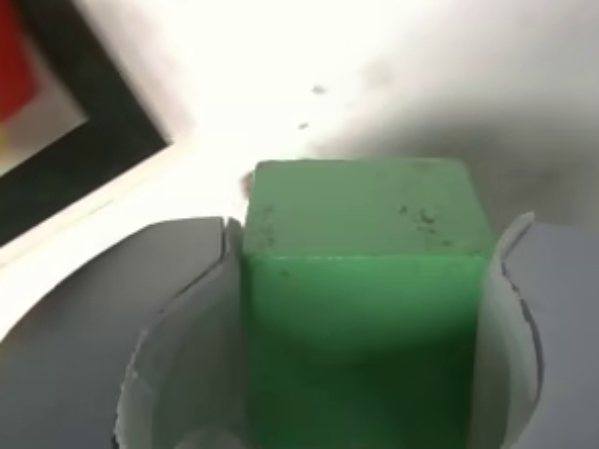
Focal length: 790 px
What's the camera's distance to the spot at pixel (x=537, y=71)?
21.7 centimeters
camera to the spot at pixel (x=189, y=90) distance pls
22.1 centimeters
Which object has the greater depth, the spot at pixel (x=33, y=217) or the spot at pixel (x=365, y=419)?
the spot at pixel (x=33, y=217)
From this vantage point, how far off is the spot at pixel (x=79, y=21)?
21.5 centimeters
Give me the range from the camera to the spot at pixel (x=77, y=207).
23.5 centimeters
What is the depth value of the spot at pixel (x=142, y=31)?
21.5 centimeters
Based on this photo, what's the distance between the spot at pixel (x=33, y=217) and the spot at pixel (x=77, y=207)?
1.5 centimeters
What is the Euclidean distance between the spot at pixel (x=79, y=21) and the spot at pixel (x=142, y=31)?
1.7 centimeters
